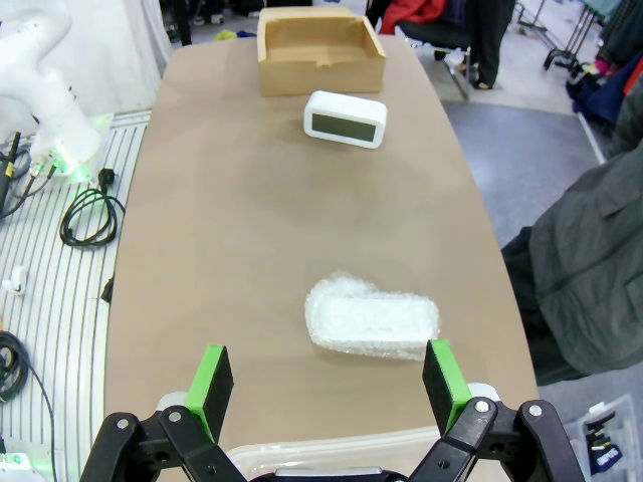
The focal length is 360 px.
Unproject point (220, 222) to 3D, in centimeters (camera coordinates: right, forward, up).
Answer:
(-15.3, 54.0, 3.8)

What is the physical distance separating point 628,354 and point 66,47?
2340 mm

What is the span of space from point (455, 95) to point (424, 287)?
82.81 inches

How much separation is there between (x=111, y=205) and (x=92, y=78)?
144.0 centimetres

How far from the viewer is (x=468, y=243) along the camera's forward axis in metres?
0.539

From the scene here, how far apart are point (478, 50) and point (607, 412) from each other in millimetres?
2198

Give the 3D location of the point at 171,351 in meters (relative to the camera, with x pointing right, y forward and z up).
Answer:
(-0.198, 0.443, -0.139)

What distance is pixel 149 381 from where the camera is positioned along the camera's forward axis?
42.2 cm

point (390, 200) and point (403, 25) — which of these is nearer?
point (390, 200)

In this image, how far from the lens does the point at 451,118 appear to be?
6.704 ft

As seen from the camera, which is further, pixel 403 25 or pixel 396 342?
pixel 403 25

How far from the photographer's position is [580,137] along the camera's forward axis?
214.1 cm

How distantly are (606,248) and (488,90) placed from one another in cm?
224.6

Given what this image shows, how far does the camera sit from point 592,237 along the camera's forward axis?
18.42 inches

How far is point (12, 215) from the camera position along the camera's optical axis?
0.690 m

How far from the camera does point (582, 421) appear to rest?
1.100m

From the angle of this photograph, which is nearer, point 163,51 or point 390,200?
point 390,200

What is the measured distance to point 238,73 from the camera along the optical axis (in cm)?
72.1

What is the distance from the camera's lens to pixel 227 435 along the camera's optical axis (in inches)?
15.61

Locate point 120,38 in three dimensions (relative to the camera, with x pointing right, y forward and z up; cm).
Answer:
(-100.2, 141.5, 104.0)

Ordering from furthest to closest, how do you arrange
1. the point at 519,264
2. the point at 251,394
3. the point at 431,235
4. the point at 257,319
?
the point at 519,264 > the point at 431,235 > the point at 257,319 > the point at 251,394

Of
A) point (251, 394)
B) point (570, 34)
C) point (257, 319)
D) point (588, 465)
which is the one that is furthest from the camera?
point (570, 34)

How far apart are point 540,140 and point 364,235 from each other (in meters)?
2.181
